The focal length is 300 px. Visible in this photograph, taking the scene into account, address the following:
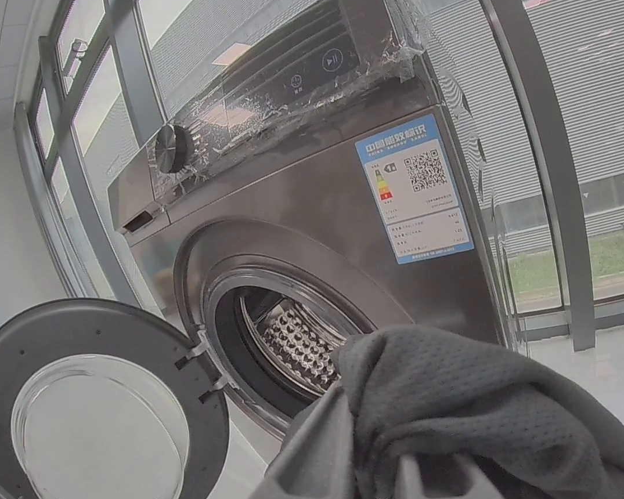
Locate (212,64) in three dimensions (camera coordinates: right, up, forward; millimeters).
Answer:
(-446, 765, 1130)

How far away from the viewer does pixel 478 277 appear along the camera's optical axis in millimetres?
223

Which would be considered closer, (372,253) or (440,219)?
(440,219)

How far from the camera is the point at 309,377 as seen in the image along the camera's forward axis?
59.2cm

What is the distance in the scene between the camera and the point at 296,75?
0.760 ft

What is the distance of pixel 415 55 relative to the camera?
0.182 meters

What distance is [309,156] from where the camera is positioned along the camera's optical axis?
0.852ft

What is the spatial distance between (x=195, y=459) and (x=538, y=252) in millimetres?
1001

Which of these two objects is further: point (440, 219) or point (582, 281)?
point (582, 281)

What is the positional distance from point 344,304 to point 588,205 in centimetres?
80.4

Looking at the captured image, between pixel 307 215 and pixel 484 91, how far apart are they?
0.698 metres

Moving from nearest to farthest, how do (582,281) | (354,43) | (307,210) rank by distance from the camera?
(354,43), (307,210), (582,281)

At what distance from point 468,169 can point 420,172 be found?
0.122 ft

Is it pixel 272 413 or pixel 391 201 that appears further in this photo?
pixel 272 413

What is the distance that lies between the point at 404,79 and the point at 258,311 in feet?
1.683

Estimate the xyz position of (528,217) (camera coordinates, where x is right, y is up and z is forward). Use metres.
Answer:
(0.610, 0.083, 0.714)

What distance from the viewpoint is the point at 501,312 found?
230 millimetres

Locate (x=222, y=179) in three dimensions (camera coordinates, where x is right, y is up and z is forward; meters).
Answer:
(-0.101, 0.077, 0.329)

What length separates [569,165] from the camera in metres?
0.506

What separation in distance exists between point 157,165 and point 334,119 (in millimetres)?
254

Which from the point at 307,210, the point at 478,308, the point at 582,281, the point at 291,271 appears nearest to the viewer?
the point at 478,308

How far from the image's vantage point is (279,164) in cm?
28.0

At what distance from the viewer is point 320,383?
23.02 inches
